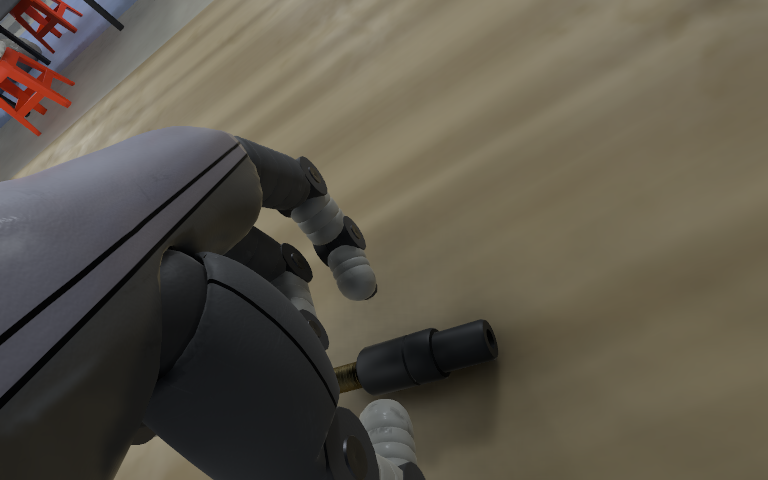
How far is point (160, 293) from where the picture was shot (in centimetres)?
6.9

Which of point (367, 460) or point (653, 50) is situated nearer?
point (367, 460)

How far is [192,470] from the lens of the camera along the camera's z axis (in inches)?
8.31

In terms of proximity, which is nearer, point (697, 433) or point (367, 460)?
point (367, 460)

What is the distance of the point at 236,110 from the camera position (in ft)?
1.15

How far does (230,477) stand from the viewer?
0.08 metres

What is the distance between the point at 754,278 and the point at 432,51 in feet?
0.60

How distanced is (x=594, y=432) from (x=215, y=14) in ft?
1.59

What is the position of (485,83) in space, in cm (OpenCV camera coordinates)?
(4.7, -7.3, 22.7)

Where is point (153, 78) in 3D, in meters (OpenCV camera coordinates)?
(-0.227, -0.159, 0.481)

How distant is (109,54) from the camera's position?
3.61 meters

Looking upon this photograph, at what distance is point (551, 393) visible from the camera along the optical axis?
14.8cm

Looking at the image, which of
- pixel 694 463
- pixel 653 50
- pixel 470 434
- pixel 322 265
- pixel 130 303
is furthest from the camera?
pixel 322 265

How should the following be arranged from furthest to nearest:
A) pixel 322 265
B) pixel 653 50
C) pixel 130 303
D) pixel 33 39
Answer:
1. pixel 33 39
2. pixel 322 265
3. pixel 653 50
4. pixel 130 303

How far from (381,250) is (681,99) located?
0.410 feet

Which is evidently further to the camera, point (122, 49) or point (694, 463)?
point (122, 49)

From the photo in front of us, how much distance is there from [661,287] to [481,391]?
63 mm

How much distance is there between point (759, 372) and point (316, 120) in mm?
237

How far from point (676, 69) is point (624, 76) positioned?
0.68 inches

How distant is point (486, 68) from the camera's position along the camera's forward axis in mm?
231

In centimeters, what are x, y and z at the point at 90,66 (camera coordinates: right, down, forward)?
(-224.8, -132.9, 374.2)

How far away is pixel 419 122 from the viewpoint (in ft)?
0.78

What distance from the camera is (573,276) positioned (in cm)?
16.1
